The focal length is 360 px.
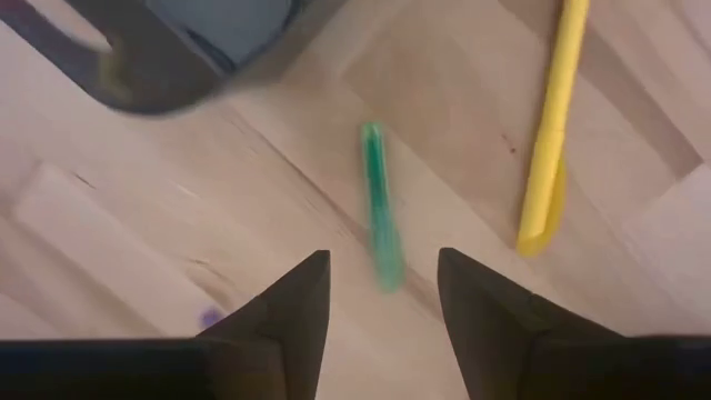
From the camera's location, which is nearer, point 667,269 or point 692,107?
point 692,107

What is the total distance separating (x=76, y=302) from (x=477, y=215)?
242 mm

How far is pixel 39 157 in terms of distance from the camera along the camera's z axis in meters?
0.194

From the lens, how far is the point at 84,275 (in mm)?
212

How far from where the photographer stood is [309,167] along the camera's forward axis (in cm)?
18.4

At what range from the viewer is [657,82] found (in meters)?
0.167

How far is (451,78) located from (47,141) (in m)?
0.213

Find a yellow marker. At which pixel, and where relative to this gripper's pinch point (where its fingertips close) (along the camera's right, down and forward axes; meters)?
[550, 122], offset (0.083, -0.056, 0.059)

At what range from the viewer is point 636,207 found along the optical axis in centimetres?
18.5

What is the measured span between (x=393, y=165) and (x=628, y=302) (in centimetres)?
15.7

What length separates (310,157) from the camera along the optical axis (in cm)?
18.2

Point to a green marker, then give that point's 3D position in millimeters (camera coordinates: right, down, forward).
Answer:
(381, 206), at (15, 2, 187)

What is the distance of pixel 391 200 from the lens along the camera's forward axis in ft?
0.612

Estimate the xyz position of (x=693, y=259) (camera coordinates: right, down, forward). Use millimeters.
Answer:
(186, 31, 194)

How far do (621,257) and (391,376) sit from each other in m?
0.147

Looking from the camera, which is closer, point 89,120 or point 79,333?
point 89,120

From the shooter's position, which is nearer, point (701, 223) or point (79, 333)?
point (701, 223)

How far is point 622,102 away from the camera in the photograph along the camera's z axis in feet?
0.556

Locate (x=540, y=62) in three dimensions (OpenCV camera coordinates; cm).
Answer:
(8.7, -6.4, 16.4)
